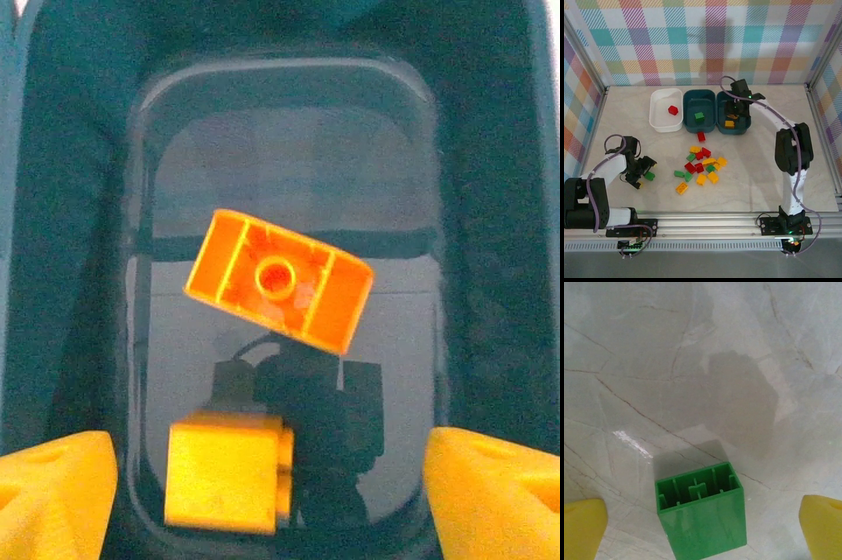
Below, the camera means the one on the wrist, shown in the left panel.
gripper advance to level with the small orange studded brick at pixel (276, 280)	71 millimeters
